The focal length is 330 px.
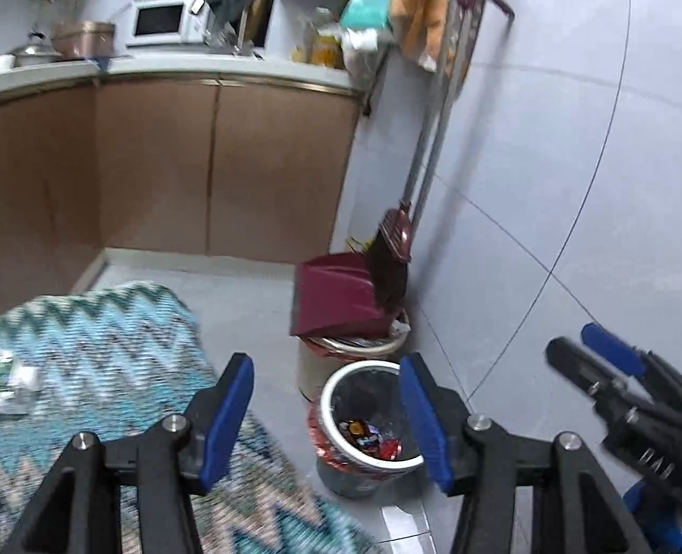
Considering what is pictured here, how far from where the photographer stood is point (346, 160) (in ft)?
3.447

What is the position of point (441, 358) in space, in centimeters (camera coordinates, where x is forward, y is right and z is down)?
(69.6, 22.7, 18.3)

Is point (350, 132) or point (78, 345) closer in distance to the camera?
point (78, 345)

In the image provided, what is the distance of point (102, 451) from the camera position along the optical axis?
0.059 m

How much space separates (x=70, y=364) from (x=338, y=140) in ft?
3.171

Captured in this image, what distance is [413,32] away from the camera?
0.624 metres

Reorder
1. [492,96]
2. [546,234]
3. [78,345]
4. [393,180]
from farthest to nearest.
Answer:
[393,180]
[492,96]
[546,234]
[78,345]

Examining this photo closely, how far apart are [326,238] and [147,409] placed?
1005mm

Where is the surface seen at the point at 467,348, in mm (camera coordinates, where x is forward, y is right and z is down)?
(612, 254, 143)

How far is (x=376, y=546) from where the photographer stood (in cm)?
21.1

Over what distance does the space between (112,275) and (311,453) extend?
99.0 centimetres

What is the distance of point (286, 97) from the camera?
89.5 centimetres

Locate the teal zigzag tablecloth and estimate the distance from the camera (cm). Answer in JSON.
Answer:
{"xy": [119, 341], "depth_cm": 31.4}

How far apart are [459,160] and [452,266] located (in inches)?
9.52

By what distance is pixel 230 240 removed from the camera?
1.149m

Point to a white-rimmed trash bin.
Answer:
[349, 481]

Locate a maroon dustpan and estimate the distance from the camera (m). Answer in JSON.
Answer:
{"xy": [337, 299], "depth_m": 0.768}

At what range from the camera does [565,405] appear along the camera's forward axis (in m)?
0.356

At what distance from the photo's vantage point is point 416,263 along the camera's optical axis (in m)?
0.852

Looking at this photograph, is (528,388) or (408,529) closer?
(528,388)
